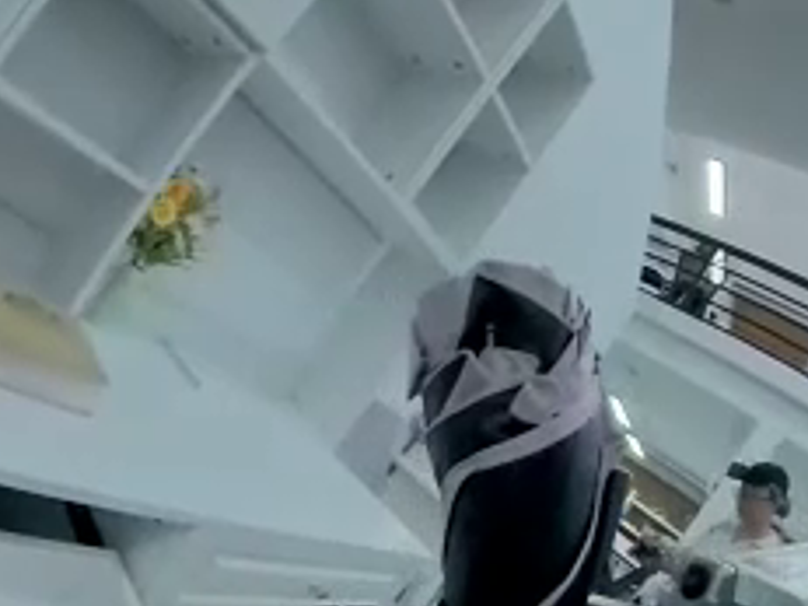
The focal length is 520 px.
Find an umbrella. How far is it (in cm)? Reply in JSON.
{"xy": [515, 467], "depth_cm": 19.9}
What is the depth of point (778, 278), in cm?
415.5
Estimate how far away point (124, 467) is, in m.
0.591
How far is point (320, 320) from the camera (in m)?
1.453
